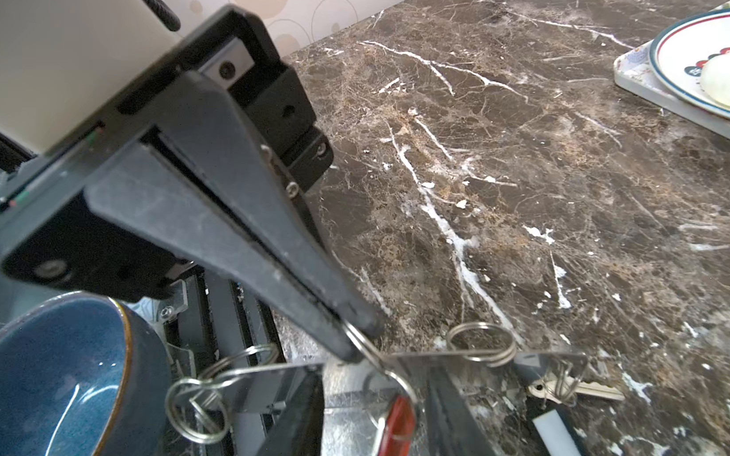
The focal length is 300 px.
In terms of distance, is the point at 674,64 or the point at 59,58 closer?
the point at 59,58

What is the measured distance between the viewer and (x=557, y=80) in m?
0.340

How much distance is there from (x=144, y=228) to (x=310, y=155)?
0.074m

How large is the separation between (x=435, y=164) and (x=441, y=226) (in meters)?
0.074

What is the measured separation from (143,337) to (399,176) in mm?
238

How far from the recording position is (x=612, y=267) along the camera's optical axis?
0.212 m

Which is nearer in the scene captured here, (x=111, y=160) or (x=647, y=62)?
(x=111, y=160)

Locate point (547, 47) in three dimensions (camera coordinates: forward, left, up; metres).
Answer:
(0.380, -0.245, 0.226)

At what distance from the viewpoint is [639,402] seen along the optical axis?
0.553ft

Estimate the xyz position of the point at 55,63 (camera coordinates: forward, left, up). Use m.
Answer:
(0.083, 0.085, 0.042)

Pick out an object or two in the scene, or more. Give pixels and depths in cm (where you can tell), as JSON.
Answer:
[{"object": "thin split ring", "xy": [367, 346]}, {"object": "blue bowl", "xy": [57, 393], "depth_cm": 22.6}]

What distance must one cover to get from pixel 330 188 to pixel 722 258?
0.316m

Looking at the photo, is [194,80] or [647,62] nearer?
[194,80]

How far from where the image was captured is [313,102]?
0.425 meters

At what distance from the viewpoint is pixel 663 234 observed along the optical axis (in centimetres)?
21.6

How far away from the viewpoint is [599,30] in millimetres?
379

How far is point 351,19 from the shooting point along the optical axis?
60.2 centimetres

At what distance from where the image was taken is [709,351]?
0.569ft
